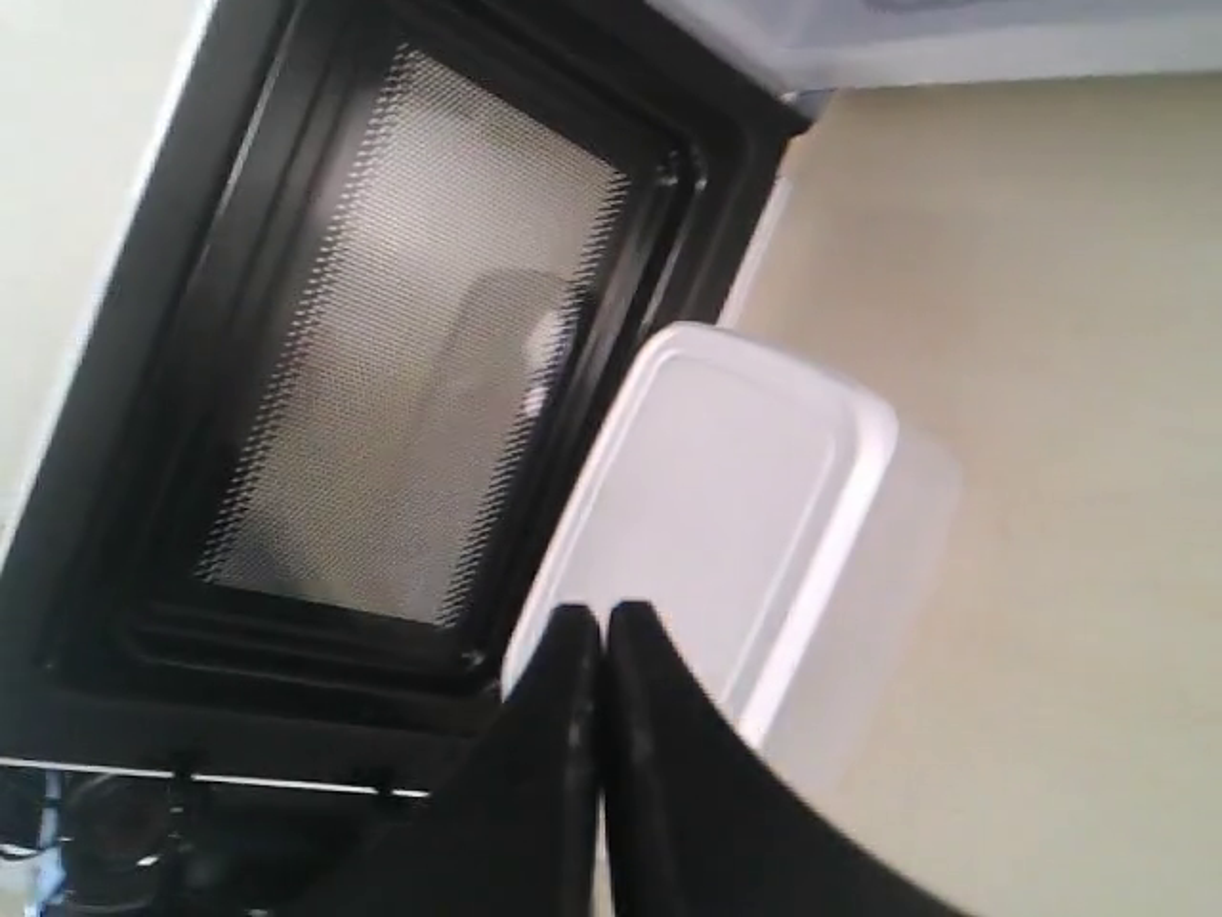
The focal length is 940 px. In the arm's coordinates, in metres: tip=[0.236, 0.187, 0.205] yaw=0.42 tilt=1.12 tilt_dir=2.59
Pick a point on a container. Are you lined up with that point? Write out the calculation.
Container: pixel (734, 516)
Going straight down, the gripper lands at: (1215, 802)
Error right in the picture ≈ -0.107 m
Error up in the picture ≈ 0.094 m
Picture right, in the arm's axes = (cos(yaw), sin(yaw)) = (cos(0.42), sin(0.42)) = (0.913, 0.408)
Picture up, in the arm's axes = (-sin(yaw), cos(yaw)) = (-0.408, 0.913)
Move = error right × picture right + error up × picture up = -0.107 × (0.913, 0.408) + 0.094 × (-0.408, 0.913) = (-0.136, 0.042) m
Target = tip + move = (0.236, 0.187) + (-0.136, 0.042) = (0.100, 0.229) m
Distance to move = √((-0.136)² + 0.042²) = 0.142 m
Lined up (within 0.02 m)? 0.142 ≥ 0.02, so no
